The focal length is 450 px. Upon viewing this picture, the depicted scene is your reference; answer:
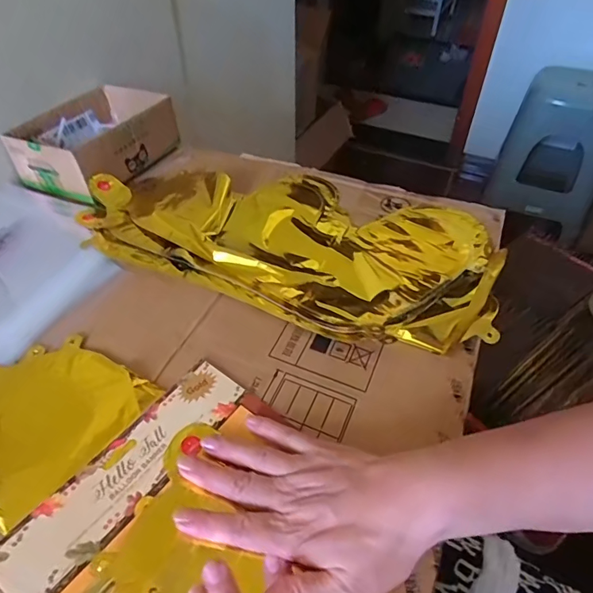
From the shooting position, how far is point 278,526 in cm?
27.9

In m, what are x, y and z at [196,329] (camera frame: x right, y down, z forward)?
(-0.093, 0.031, 0.414)

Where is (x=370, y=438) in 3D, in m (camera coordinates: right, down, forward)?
(0.057, 0.110, 0.345)

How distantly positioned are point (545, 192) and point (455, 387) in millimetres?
1742

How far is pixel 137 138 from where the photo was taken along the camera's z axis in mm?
589

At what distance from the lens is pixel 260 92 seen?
1.36m

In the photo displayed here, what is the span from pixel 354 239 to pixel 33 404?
34.1cm

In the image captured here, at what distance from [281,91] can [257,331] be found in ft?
3.77

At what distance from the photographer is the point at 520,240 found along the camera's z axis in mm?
956

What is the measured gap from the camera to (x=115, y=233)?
20.07 inches

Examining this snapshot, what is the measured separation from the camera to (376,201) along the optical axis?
21.99 inches

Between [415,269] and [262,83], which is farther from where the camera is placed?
[262,83]

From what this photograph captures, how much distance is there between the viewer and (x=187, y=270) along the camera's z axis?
1.535 ft

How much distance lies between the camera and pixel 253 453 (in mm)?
317

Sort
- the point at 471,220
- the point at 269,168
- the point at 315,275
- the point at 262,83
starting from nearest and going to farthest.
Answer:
the point at 315,275 → the point at 471,220 → the point at 269,168 → the point at 262,83

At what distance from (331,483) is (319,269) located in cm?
23.6

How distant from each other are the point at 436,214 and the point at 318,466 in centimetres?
35.5

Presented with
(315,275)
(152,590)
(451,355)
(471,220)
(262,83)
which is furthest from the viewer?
(262,83)

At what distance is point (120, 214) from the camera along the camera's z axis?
533mm

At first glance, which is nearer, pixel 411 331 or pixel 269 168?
pixel 411 331

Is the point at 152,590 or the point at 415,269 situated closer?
the point at 152,590

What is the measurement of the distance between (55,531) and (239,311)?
0.22m

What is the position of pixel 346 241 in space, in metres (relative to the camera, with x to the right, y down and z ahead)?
(0.054, -0.060, 0.488)
